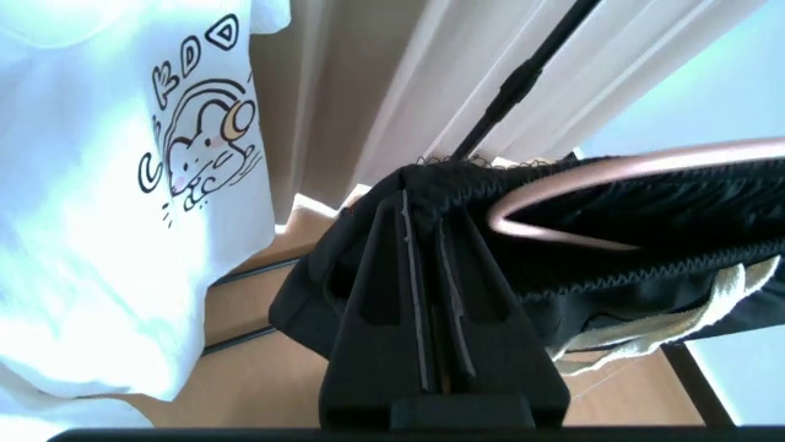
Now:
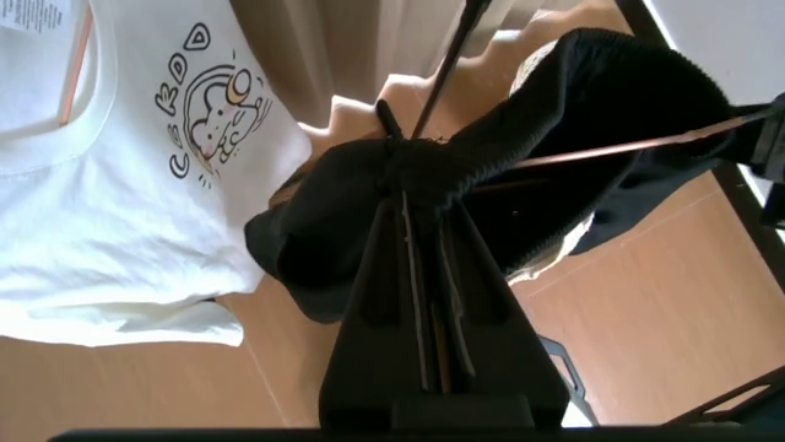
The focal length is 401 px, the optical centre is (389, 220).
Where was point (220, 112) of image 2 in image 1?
[207, 141]
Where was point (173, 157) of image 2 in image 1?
[147, 156]
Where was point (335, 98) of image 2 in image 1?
[298, 197]
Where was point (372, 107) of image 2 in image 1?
[335, 213]
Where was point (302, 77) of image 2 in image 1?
[283, 156]
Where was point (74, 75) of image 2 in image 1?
out of view
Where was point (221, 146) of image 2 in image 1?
[191, 187]
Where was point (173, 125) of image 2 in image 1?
[158, 121]
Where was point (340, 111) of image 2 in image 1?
[300, 212]
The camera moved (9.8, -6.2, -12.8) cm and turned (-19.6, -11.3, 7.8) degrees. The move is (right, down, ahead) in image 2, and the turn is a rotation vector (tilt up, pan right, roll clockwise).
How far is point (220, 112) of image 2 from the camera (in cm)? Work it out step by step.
Match in image 1: (207, 141)
Lens distortion: small
With the camera's turn undone = (207, 141) rotated by (19.6, 11.3, -7.8) degrees = (261, 17)
Shift in y = 17 - 112 = -95 px
Pixels from centre = 17 - 220 = -203 px
Depth = (focal length × move down - pixels from centre × move ahead) / shift = (401 × (-6.2) - (-203) × (-12.8)) / (-95) = (-2486.2 - 2598.4) / (-95) = -5084.6 / (-95) = 53.5 cm
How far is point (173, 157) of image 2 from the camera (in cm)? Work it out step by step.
Match in image 1: (147, 156)
Lens distortion: small
With the camera's turn undone = (147, 156) rotated by (19.6, 11.3, -7.8) degrees = (211, 46)
Shift in y = 46 - 157 = -111 px
Pixels from centre = 46 - 220 = -174 px
Depth = (focal length × move down - pixels from centre × move ahead) / shift = (401 × (-6.2) - (-174) × (-12.8)) / (-111) = (-2486.2 - 2227.2) / (-111) = -4713.4 / (-111) = 42.5 cm
